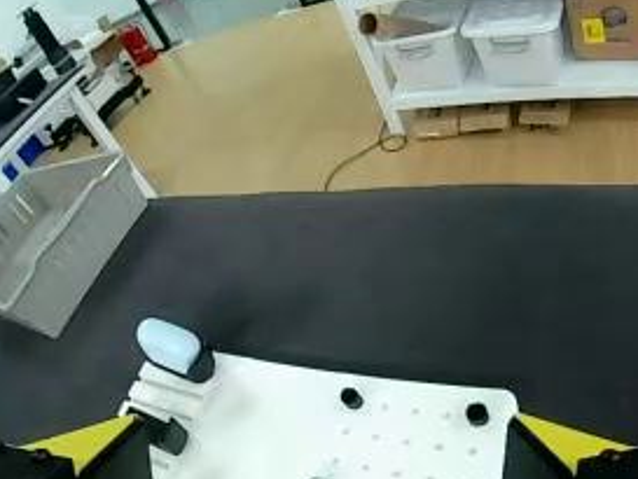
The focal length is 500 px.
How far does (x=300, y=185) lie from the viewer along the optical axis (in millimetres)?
1897

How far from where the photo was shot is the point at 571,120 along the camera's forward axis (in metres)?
1.507

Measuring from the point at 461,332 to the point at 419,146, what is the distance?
1.526 m

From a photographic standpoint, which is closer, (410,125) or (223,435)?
(223,435)

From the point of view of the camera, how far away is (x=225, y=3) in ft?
12.702

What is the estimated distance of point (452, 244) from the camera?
36.4 cm

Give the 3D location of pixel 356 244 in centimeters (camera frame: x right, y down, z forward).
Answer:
(3.1, 0.4, 40.7)

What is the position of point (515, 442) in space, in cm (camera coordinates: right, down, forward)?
(4.3, 4.5, 9.6)

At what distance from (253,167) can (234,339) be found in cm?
181.7

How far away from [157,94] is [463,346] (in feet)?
12.104

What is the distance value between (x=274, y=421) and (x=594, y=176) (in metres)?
1.345

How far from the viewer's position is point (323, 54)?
8.873 ft

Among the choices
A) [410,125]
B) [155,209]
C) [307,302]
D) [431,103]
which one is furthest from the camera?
[410,125]

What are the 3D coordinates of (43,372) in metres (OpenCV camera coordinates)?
(-0.303, 0.143, 0.467)

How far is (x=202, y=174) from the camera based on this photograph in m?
2.314

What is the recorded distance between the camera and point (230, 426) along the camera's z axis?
32.1cm

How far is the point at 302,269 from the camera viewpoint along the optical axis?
1.356 ft

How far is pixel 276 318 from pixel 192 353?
3.22 inches

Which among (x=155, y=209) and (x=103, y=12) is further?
(x=103, y=12)

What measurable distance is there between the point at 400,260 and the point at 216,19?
4.261 m

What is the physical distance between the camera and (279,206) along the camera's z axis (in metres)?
0.491

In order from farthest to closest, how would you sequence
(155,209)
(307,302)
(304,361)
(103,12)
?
(103,12) > (155,209) > (307,302) > (304,361)
